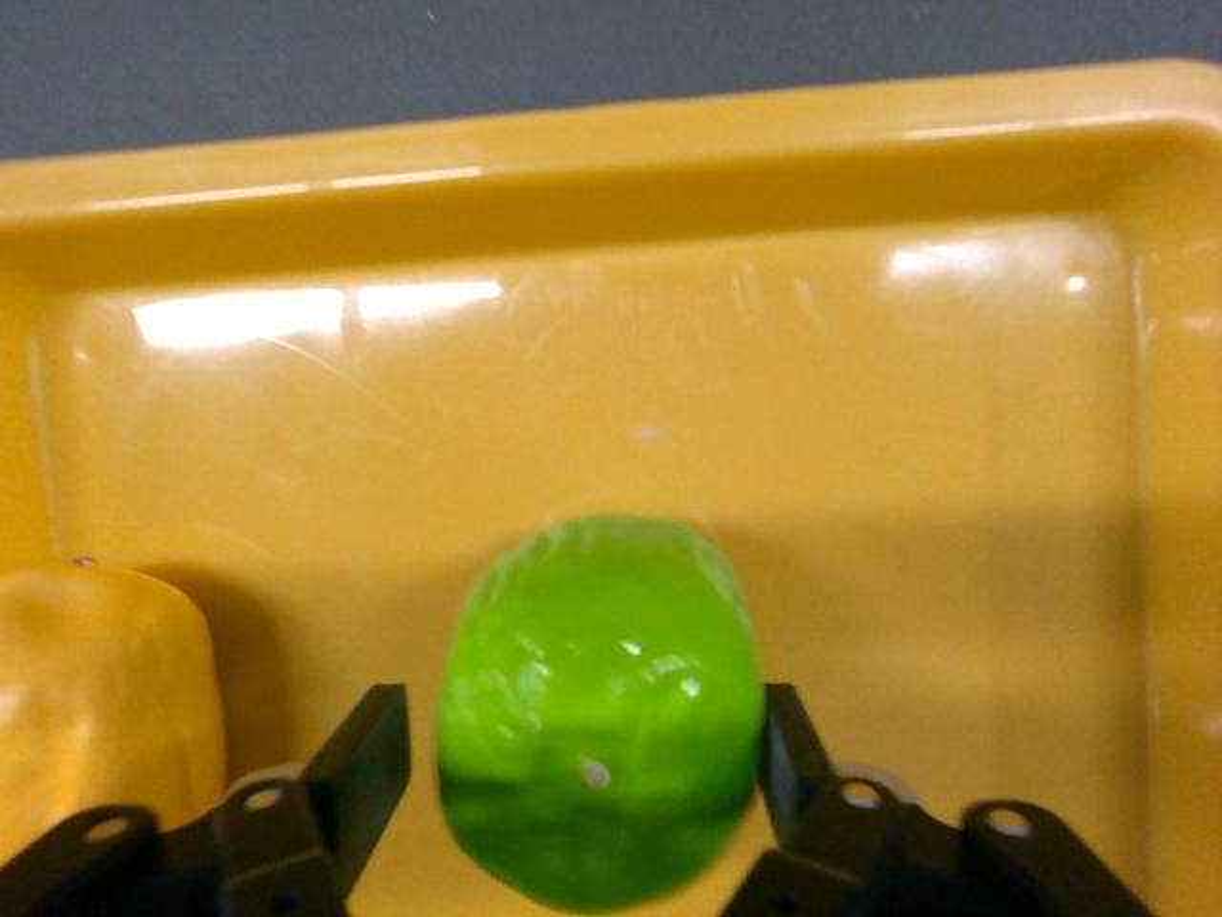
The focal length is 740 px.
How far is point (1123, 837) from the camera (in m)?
0.187
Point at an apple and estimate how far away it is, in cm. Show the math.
Pixel: (596, 688)
Endpoints: (440, 714), (762, 714)
Apparent size = 762 - 440 = 322 px
Real size ≈ 5.8 cm
Distance = focal length × real size / apparent size = 740 × 5.8 / 322 = 13.3 cm
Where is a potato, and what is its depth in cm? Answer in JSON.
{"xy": [96, 688], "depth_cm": 14.8}
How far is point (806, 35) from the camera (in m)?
0.179
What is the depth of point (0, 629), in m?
0.146
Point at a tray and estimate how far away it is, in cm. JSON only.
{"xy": [669, 172], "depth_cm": 16.4}
